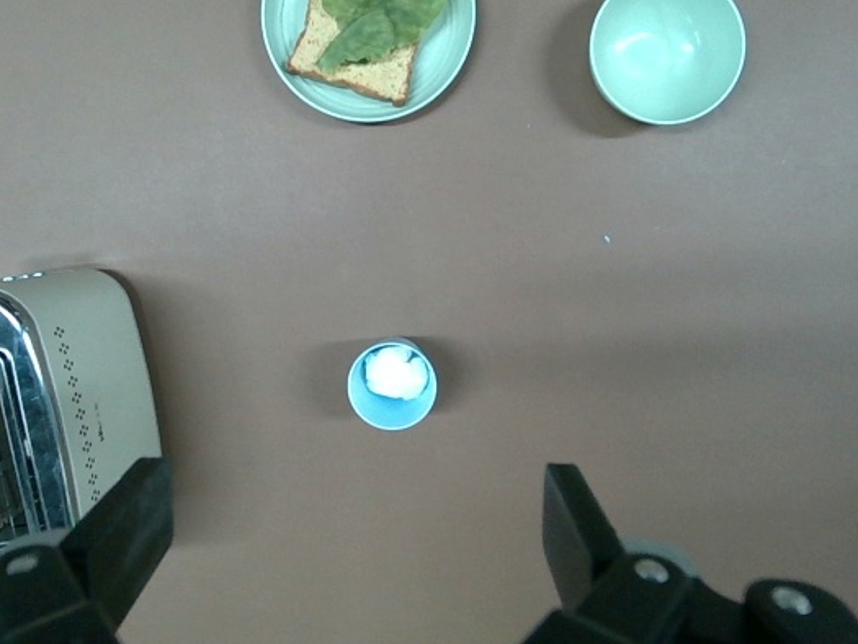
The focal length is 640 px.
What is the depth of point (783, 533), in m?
0.63
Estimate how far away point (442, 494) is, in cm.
64.0
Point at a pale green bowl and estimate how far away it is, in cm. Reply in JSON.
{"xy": [667, 35], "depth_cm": 58.7}
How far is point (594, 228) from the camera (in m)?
0.61
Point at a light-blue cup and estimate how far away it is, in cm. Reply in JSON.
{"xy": [388, 414], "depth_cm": 57.5}
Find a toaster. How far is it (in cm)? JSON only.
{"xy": [28, 365], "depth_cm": 46.0}
